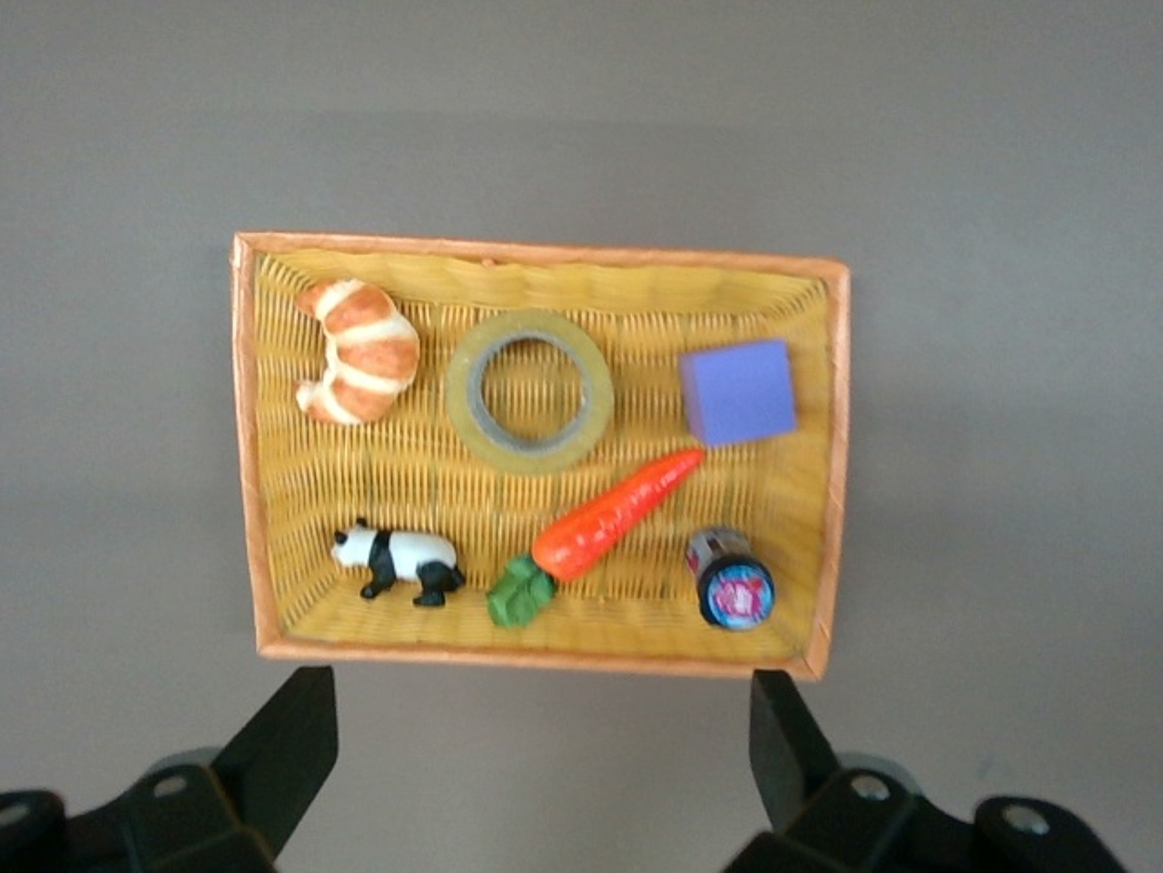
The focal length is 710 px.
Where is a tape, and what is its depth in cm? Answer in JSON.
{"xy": [511, 453], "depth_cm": 47.6}
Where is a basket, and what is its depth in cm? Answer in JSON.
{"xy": [402, 471], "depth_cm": 52.5}
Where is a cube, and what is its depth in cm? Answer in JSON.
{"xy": [736, 386], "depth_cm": 45.7}
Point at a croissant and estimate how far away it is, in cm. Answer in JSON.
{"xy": [373, 344], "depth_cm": 46.3}
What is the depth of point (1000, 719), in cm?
56.5
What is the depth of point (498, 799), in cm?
57.1
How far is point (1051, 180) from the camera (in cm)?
50.3
